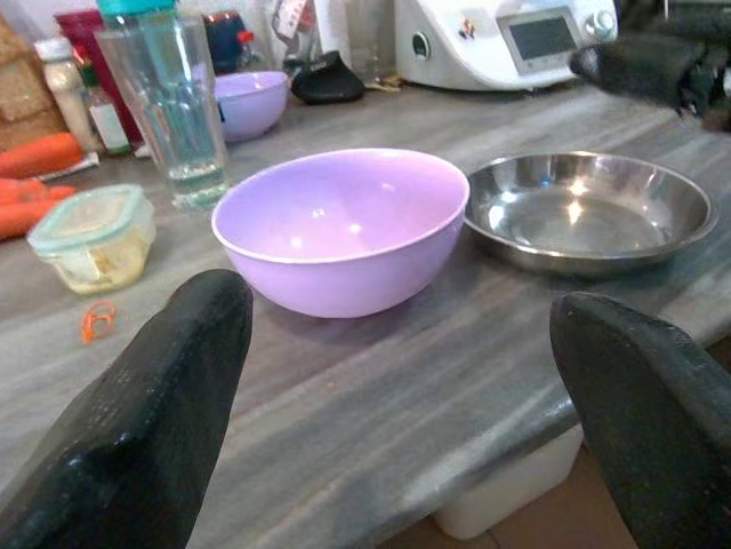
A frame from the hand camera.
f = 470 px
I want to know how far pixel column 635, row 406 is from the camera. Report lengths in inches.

2.8 in

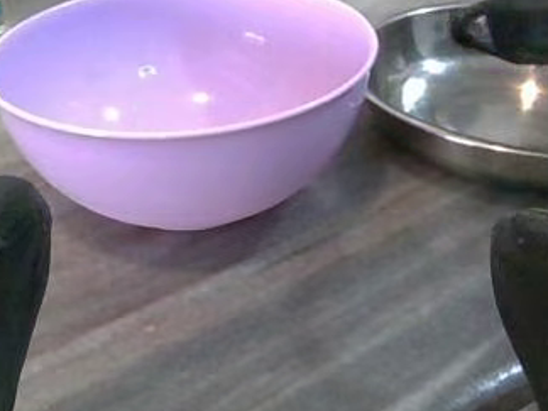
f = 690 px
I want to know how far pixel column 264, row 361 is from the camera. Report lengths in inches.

8.2 in

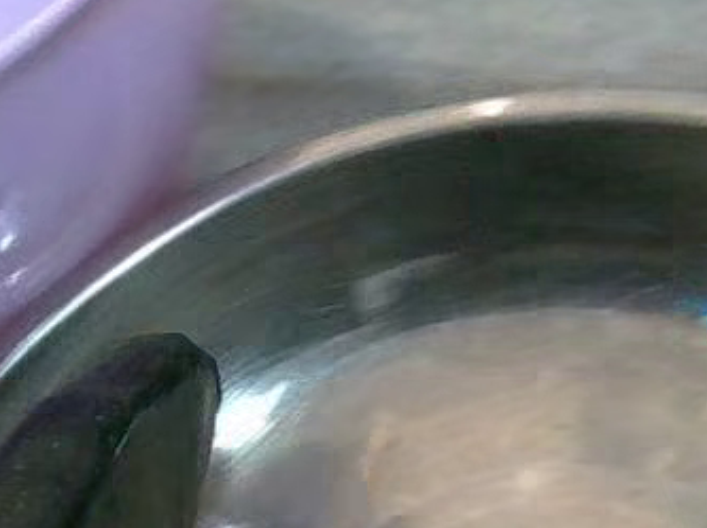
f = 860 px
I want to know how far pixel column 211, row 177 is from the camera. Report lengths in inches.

5.7 in

